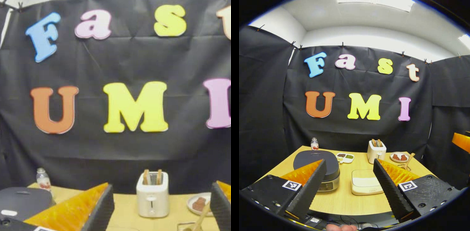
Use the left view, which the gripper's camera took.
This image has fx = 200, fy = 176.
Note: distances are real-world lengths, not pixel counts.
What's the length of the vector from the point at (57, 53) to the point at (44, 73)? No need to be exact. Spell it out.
Sixteen centimetres
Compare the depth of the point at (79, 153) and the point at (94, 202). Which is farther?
The point at (79, 153)
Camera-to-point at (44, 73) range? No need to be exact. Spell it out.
One hundred sixteen centimetres
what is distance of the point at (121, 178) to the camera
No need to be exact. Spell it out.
One hundred nine centimetres
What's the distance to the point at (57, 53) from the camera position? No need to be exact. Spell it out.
One hundred sixteen centimetres
